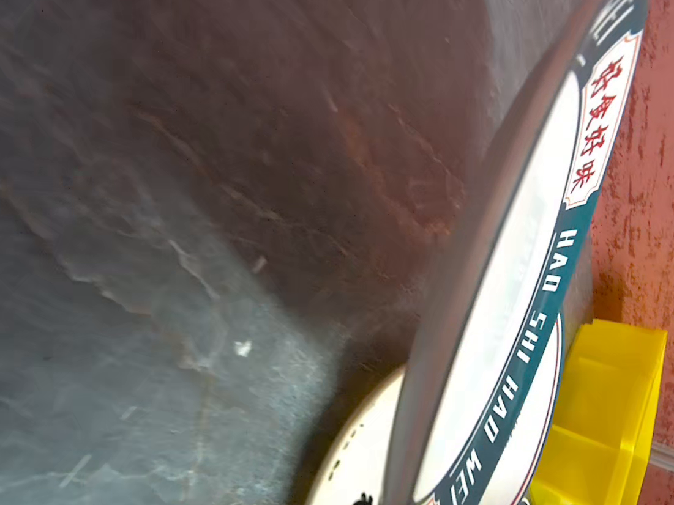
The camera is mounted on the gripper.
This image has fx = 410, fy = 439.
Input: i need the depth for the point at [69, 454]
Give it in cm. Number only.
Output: 11.8
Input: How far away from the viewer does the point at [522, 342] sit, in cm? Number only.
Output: 15.0
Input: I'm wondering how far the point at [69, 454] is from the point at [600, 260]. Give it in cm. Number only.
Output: 63.4
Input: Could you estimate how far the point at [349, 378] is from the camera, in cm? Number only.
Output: 19.6
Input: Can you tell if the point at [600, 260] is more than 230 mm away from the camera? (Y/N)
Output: Y.
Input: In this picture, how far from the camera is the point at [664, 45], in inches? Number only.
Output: 14.3
